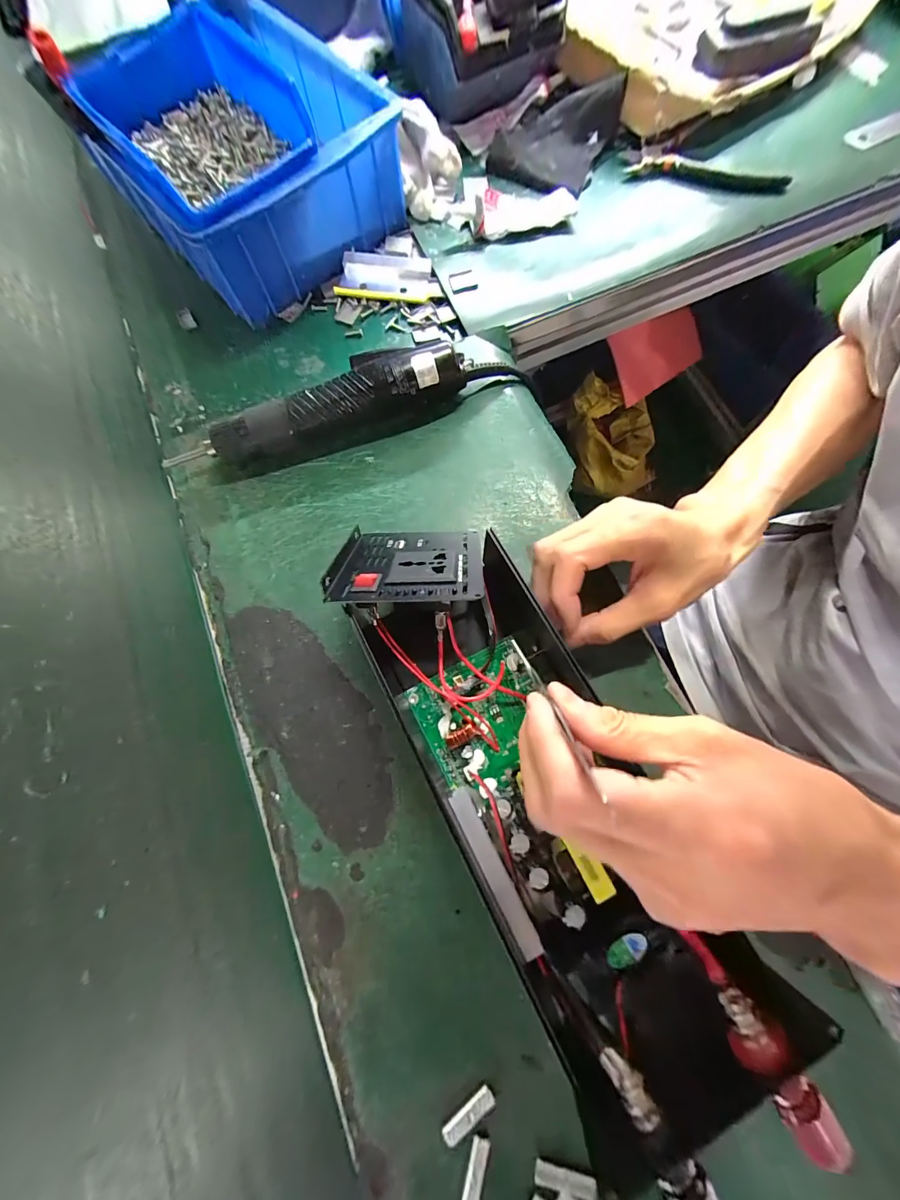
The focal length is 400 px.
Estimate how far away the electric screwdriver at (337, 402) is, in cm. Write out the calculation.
Edges: (167, 462), (466, 369)
Actual size parallel to the image plane ~ 24.2 cm
Apparent size = sqrt((466 - 167)**2 + (462 - 369)**2) = 313 px
Depth = focal length * actual size / apparent size = 400 * 24.2 / 313 = 30.9 cm
